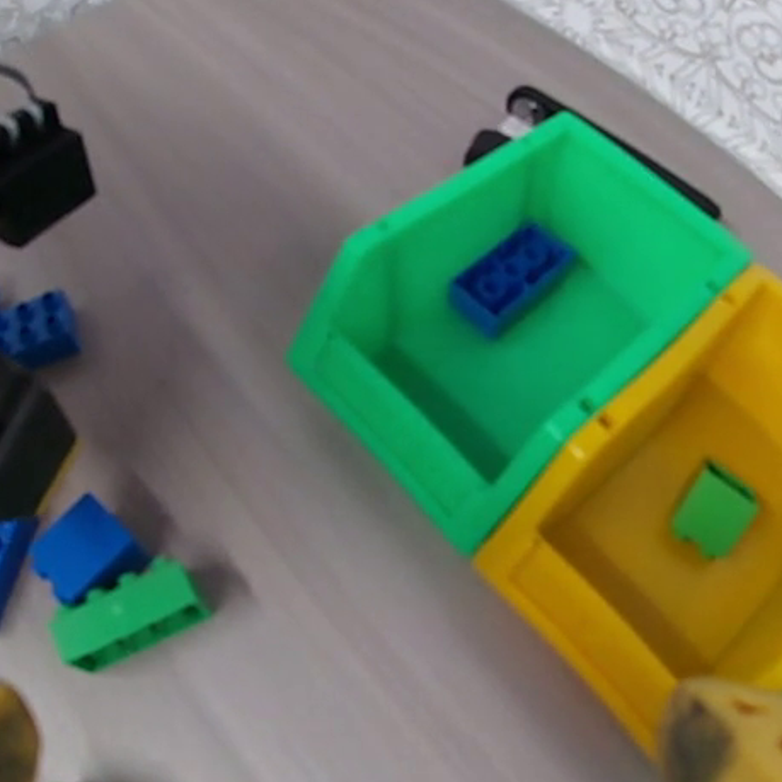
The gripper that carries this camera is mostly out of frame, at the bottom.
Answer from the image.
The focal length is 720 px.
From the tips of the fingers, how far forward along the approach axis is the bins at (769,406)? (Unit: cm) 21.1
Relative to my fingertips, how far to the side is the bins? (Unit: cm) Positive means right. +20.5
